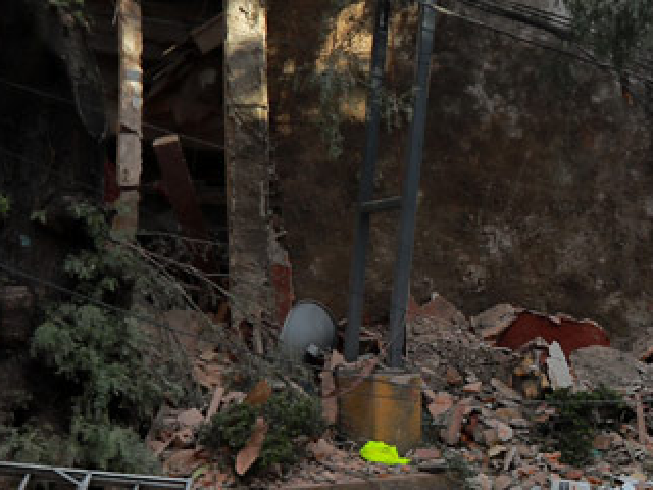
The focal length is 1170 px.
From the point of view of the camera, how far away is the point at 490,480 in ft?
31.3

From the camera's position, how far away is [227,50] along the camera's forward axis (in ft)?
40.2

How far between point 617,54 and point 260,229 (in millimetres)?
4278

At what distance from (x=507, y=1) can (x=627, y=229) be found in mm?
3073

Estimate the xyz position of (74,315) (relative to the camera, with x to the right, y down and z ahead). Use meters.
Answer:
(-1.83, 0.52, 8.97)

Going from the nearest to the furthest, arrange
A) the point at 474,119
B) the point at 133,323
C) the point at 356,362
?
1. the point at 133,323
2. the point at 356,362
3. the point at 474,119

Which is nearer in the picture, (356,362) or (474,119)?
(356,362)

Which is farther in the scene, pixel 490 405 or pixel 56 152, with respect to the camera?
pixel 490 405

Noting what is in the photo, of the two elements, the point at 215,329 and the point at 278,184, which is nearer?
the point at 215,329

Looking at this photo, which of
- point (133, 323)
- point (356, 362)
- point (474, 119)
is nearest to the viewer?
point (133, 323)

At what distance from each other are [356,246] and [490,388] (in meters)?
1.95

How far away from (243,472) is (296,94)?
17.2 feet

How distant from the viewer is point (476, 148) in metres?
13.2

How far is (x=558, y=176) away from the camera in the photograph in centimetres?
1340

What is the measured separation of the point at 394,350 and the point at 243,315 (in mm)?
1852

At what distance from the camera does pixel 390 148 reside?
42.7 feet

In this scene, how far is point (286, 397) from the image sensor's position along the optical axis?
9521 mm

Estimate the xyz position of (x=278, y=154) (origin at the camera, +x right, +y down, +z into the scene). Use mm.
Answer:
(-492, -985, 12824)

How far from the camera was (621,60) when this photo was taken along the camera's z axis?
40.9ft

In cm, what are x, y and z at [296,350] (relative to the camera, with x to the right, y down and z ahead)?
(-25, 97, 1093)

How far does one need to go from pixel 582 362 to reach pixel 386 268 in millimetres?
2364

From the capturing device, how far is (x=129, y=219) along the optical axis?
11356 mm

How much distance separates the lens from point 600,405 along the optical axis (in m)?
10.6
